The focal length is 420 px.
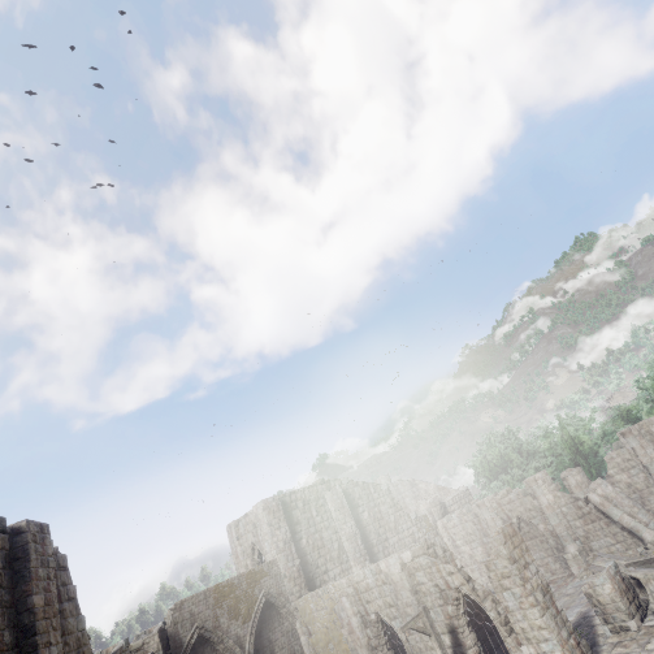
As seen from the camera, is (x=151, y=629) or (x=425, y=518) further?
(x=425, y=518)

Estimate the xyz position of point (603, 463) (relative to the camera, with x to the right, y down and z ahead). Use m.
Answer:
(23.09, 11.46, 32.66)

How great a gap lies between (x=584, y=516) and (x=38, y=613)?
91.1ft

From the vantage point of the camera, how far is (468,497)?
1456 inches

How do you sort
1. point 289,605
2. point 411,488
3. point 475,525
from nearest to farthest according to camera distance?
point 289,605, point 475,525, point 411,488

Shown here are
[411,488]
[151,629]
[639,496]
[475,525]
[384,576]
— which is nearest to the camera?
[384,576]

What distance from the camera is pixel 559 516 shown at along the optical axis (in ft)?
84.8

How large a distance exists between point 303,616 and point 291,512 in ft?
19.3

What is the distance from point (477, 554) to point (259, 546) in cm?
1648

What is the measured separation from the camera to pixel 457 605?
1605cm

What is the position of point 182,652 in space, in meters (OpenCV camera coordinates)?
(-6.60, 15.27, 19.80)

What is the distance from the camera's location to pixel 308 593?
2343cm

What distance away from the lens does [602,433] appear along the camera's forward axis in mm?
32787

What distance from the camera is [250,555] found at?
2835 centimetres

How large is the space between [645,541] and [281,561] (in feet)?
68.8

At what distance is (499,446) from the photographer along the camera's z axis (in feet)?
149

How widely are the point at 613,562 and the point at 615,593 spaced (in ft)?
4.32

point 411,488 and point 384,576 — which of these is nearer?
point 384,576

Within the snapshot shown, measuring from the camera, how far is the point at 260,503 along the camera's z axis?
2680 cm

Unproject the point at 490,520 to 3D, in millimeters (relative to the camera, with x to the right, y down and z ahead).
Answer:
(12098, 14264, 29329)

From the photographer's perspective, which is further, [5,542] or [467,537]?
[467,537]

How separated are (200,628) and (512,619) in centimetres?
1518

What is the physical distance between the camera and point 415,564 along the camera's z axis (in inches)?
691
